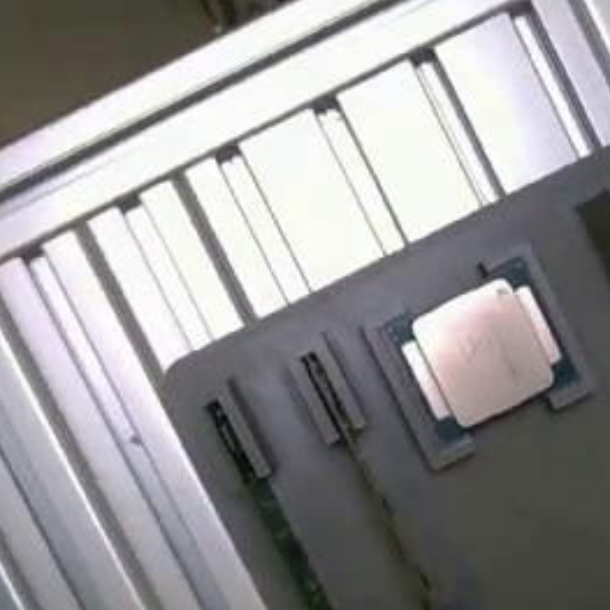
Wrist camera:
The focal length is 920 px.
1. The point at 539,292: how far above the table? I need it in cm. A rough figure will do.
2 centimeters
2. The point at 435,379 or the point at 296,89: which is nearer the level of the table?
the point at 296,89
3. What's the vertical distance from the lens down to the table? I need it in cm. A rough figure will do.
34 centimeters
